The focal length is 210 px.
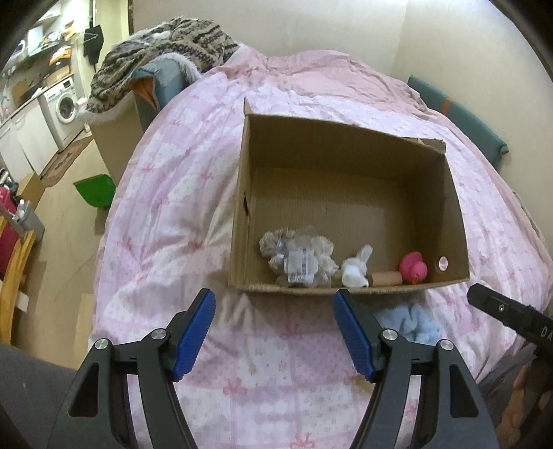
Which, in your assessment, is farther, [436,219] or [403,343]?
[436,219]

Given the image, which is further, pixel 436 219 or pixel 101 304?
pixel 436 219

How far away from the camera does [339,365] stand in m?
0.200

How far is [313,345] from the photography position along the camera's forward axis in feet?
0.701

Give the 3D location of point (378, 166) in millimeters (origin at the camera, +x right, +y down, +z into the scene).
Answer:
(157, -103, 281)

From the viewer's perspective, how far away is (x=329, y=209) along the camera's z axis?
11.58 inches

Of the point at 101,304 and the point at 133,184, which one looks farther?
the point at 133,184

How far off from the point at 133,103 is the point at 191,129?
1.082ft

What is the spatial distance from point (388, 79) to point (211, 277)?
1.538 metres

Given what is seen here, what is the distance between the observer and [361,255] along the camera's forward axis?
0.837 ft

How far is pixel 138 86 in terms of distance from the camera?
0.320m

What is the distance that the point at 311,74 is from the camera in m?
1.002

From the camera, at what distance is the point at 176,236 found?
0.279 m

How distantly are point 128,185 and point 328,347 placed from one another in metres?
0.378

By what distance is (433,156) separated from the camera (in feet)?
0.761

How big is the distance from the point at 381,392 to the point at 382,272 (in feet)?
0.827

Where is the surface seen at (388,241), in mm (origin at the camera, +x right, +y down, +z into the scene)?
(170, 10, 286)
